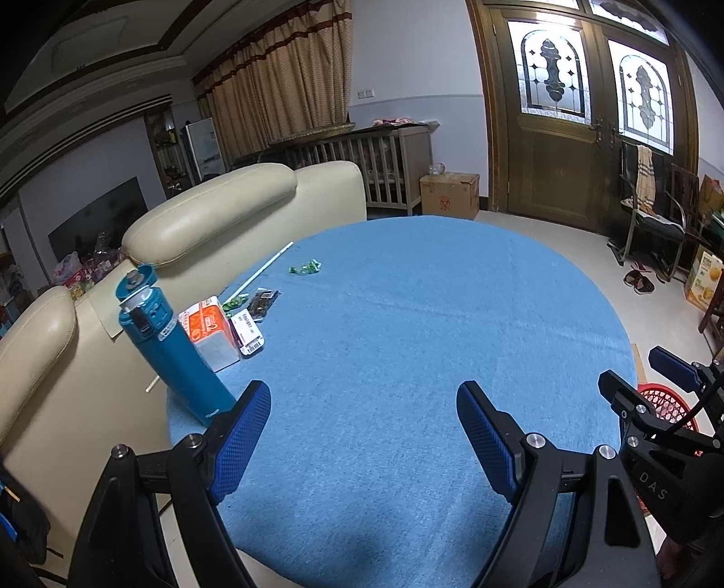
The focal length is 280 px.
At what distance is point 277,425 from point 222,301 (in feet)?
1.241

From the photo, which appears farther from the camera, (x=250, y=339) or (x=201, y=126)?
(x=201, y=126)

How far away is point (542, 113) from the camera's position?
1.522 meters

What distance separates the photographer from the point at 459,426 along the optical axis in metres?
0.283

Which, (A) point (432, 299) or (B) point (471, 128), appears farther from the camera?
(B) point (471, 128)

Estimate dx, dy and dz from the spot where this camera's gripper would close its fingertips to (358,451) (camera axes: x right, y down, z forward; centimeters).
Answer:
(-0.2, 12.1, 15.2)

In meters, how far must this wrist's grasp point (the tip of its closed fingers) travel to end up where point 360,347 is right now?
0.281

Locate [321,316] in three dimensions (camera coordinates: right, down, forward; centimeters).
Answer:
(-6.9, 0.9, 48.2)

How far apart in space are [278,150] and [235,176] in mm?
2109

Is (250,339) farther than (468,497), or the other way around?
(250,339)

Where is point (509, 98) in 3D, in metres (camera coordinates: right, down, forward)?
(1.273, -1.819, 1.597)

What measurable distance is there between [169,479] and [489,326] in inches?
16.83

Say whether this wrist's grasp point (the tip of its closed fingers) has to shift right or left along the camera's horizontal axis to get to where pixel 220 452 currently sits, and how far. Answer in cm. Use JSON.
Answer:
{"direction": "left", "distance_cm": 4.3}

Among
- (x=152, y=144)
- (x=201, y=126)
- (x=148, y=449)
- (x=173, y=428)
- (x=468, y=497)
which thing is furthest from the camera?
(x=201, y=126)

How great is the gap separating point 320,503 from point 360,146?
7.468 feet

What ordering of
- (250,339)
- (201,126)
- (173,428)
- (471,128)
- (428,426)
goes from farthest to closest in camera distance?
(201,126) > (471,128) > (250,339) > (173,428) > (428,426)

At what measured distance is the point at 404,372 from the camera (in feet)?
1.185

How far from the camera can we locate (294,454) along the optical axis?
28.8cm

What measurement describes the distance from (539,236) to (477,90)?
137.5cm

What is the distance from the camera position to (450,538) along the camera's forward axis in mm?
186

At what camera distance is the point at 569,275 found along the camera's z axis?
0.461 metres

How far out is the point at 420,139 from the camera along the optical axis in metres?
1.981

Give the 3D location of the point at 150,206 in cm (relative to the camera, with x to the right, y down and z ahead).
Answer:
(-289.3, -145.1, 283.3)

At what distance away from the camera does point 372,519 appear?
8.57 inches

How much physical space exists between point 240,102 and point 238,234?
3.542m

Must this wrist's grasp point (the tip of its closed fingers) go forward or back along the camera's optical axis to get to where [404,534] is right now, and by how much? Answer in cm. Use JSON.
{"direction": "forward", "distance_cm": 6.9}

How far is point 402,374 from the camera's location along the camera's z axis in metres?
0.359
